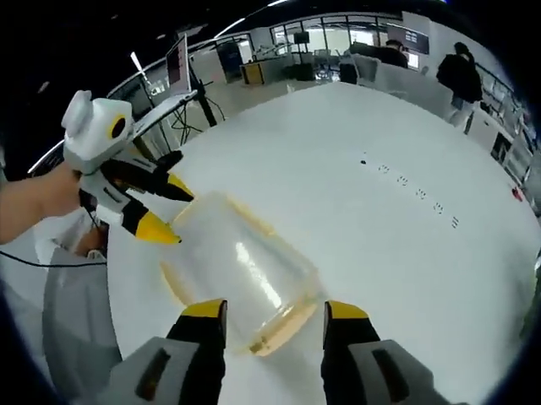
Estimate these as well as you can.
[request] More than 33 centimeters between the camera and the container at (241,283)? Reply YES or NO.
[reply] NO
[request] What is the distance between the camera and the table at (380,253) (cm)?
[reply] 19 centimeters
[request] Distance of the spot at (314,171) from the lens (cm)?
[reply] 31 centimeters
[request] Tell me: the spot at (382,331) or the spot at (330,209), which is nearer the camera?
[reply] The spot at (382,331)
